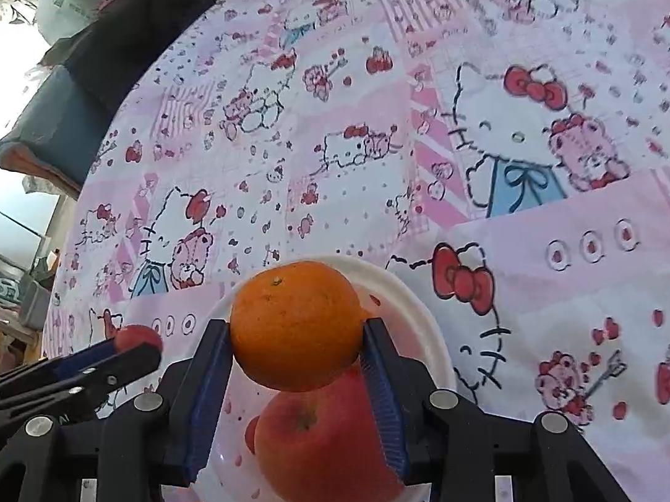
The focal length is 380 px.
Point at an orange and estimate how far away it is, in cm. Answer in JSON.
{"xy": [297, 324], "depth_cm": 10.5}
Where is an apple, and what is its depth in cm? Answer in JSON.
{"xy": [318, 445], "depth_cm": 15.0}
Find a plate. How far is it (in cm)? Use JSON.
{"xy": [424, 323], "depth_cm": 19.9}
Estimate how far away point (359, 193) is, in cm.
27.7
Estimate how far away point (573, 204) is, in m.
0.18
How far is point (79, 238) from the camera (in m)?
0.44
